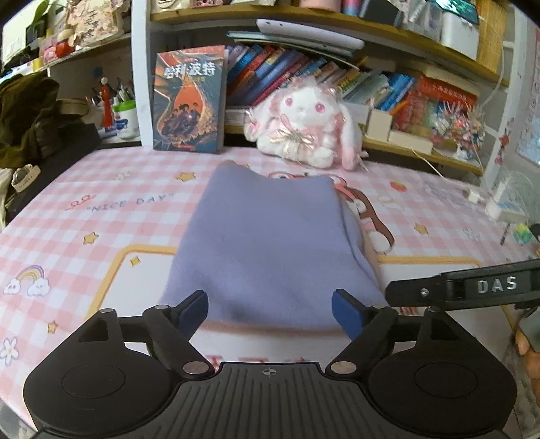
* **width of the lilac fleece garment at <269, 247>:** 17.0 centimeters
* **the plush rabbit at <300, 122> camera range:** 43.8 centimeters
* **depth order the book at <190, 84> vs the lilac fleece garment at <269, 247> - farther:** The book
